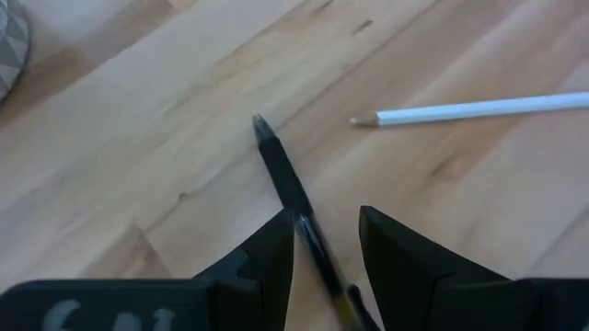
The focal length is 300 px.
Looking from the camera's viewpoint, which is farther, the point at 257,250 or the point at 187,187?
the point at 187,187

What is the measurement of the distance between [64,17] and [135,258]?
6.26 inches

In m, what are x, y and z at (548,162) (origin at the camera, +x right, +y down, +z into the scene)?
(0.116, -0.003, 0.137)

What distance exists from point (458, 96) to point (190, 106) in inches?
5.47

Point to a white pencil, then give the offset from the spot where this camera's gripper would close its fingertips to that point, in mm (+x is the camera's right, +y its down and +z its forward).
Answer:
(479,109), offset (78, -48, 34)

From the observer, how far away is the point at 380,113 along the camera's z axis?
0.473 feet

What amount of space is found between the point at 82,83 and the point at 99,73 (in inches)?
0.42

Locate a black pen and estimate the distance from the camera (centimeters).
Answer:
(286,179), 13.2 centimeters

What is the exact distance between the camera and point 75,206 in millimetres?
141

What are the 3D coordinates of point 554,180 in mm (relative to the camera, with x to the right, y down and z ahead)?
(117, 6, 134)

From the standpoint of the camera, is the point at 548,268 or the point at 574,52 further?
the point at 574,52

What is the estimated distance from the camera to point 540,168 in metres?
0.136

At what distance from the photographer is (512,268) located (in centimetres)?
12.3

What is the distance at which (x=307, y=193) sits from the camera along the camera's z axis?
0.453ft

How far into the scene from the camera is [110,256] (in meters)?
0.132

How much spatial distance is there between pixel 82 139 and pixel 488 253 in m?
0.201

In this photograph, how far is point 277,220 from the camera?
9.3 centimetres

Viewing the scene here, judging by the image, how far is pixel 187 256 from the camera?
131 millimetres

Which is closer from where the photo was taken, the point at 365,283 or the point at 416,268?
the point at 416,268
